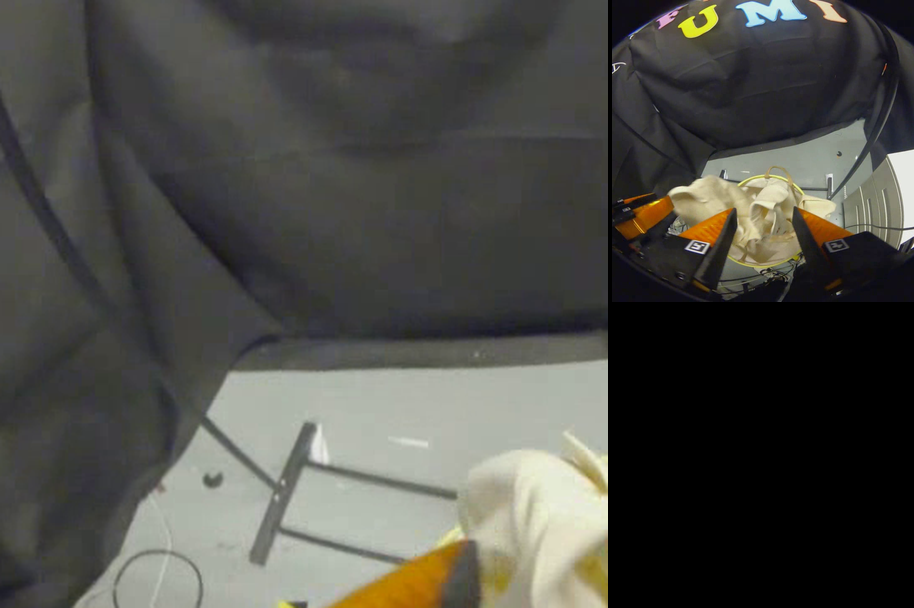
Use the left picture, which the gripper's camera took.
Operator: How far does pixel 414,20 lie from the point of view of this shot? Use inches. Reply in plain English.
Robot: The depth of pixel 414,20 is 24.4 in.
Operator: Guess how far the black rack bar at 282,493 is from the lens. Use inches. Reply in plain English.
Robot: Relative to the camera, the black rack bar at 282,493 sits at a depth of 42.7 in.
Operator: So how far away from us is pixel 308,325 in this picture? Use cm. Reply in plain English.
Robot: The depth of pixel 308,325 is 115.0 cm.
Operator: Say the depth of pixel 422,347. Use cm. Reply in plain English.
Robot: The range from the camera to pixel 422,347 is 113.8 cm.
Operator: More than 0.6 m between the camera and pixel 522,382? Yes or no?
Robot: yes
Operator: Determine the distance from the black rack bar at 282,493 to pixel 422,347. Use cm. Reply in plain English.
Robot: The 3D distance between the black rack bar at 282,493 and pixel 422,347 comes to 47.7 cm.
